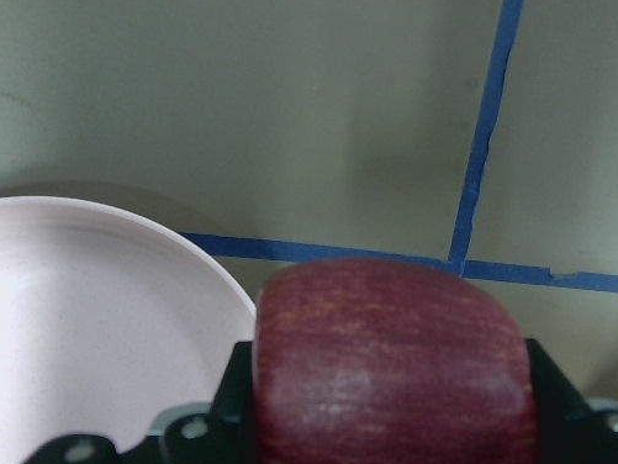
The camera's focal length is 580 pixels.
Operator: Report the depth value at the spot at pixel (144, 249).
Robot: Approx. 0.260 meters
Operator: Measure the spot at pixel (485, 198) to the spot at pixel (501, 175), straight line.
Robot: Approx. 0.014 meters
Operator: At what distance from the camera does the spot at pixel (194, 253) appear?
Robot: Approx. 0.245 meters
